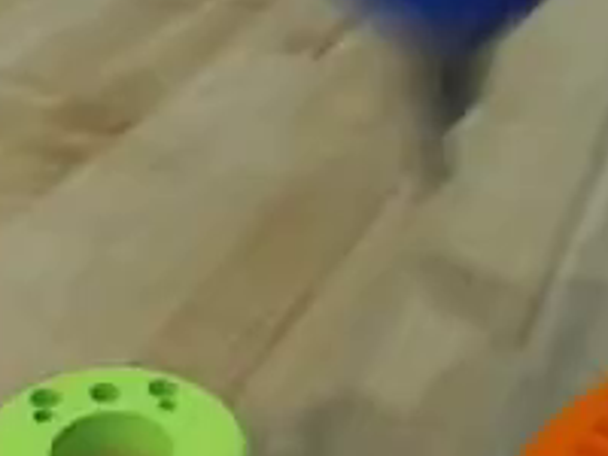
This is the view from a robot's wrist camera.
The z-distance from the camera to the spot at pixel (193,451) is 36.1 cm.
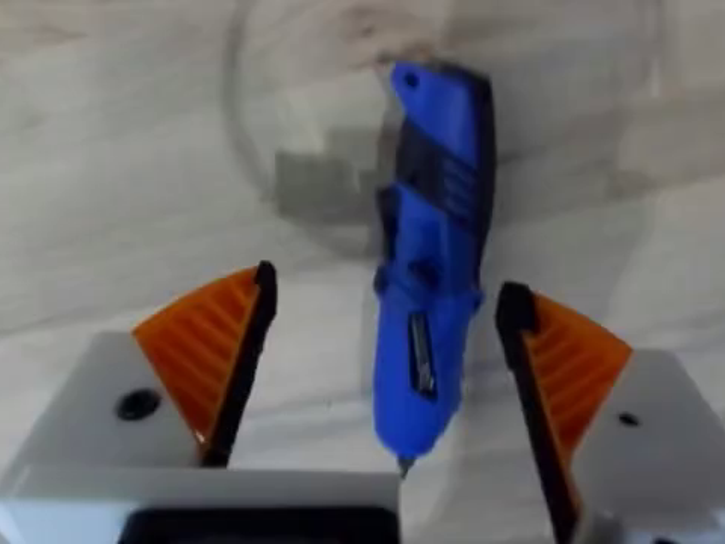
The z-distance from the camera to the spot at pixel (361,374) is 32.8 cm.
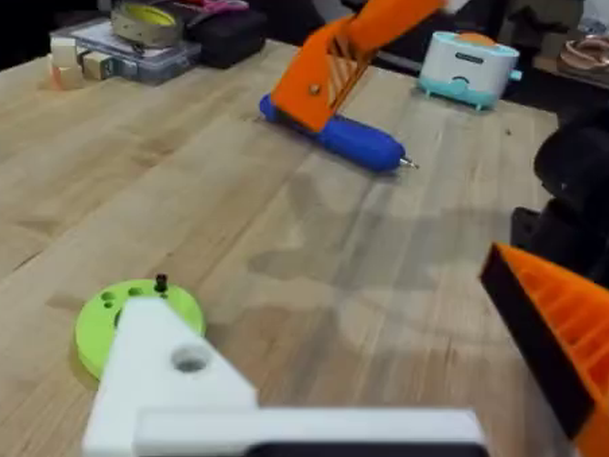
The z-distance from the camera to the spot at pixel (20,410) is 28.1 cm.
